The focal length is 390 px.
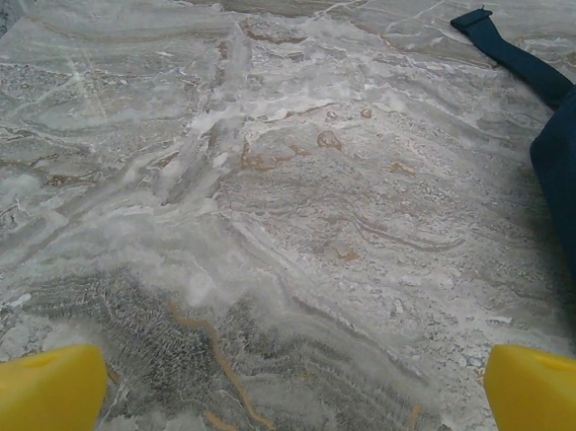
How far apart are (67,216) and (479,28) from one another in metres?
0.31

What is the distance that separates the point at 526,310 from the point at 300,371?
0.316 ft

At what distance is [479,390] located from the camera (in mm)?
139

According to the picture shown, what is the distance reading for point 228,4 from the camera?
0.31 meters

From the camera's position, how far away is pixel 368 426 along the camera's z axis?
13.0cm

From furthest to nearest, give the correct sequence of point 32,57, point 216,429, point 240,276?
1. point 32,57
2. point 240,276
3. point 216,429

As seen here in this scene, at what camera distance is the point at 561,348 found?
0.15m

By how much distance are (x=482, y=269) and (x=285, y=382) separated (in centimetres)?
9.9

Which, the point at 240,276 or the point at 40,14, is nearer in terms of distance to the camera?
the point at 240,276

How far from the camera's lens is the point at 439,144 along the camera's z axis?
21.7 cm

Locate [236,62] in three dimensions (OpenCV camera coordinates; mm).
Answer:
(-34, -102, 258)

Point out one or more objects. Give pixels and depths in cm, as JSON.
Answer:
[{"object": "loose strap", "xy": [517, 54], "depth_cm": 27.0}]

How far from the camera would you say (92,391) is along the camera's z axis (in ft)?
0.29

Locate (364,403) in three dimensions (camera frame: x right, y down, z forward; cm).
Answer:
(2.7, 6.6, 13.5)

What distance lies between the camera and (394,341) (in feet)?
0.49

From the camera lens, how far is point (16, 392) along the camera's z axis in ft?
0.22

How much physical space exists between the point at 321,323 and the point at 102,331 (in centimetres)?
8.5

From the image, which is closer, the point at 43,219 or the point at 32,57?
the point at 43,219
